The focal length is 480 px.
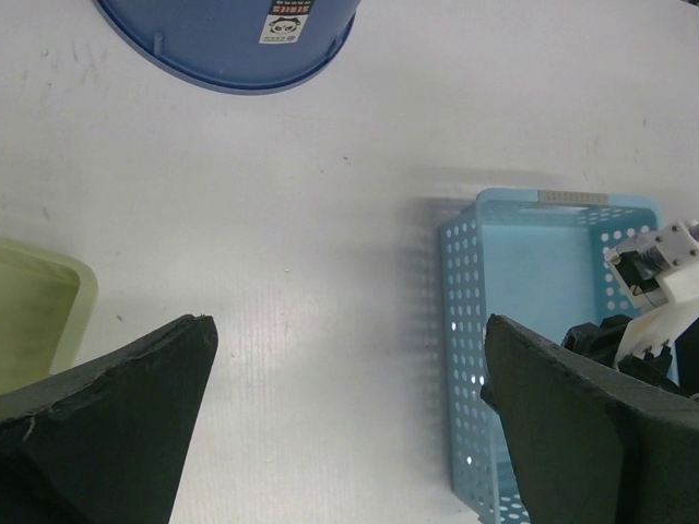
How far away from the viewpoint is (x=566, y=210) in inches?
18.37

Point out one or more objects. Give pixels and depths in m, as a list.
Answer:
- container [537, 251]: 0.522 m

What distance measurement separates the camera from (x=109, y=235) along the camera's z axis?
0.355m

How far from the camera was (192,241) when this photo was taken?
379 millimetres

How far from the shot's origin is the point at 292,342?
15.76 inches

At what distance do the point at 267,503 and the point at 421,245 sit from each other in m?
0.265

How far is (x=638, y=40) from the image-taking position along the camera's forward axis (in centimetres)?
64.6

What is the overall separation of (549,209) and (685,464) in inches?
16.95

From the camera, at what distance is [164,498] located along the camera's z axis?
0.114m

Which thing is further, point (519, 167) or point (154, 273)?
point (519, 167)

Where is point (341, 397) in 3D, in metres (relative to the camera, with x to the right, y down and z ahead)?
(-0.007, 0.118, 0.412)

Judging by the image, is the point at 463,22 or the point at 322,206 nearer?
the point at 322,206

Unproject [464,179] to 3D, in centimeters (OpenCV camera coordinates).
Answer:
(12.0, -8.6, 49.4)

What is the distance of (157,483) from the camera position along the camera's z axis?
0.110 m

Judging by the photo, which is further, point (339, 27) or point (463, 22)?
point (463, 22)

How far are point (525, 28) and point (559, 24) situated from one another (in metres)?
0.061

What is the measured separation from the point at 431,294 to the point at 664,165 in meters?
0.421

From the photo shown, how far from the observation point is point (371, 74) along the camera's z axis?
0.464 metres
